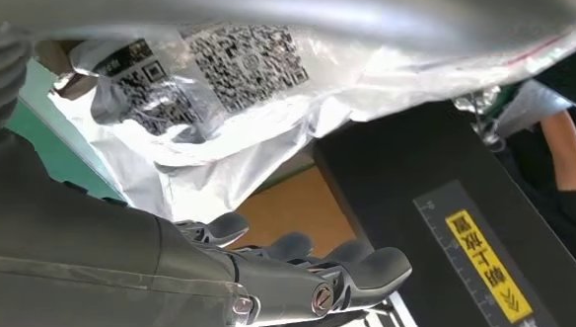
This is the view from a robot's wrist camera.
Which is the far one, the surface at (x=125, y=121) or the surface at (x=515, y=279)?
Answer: the surface at (x=515, y=279)
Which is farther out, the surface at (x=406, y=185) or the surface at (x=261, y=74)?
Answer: the surface at (x=406, y=185)
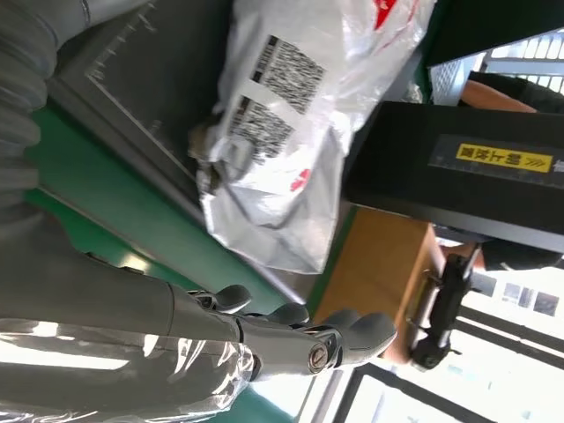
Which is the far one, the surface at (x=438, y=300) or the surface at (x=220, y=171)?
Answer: the surface at (x=438, y=300)
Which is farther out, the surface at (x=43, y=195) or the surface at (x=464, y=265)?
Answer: the surface at (x=464, y=265)
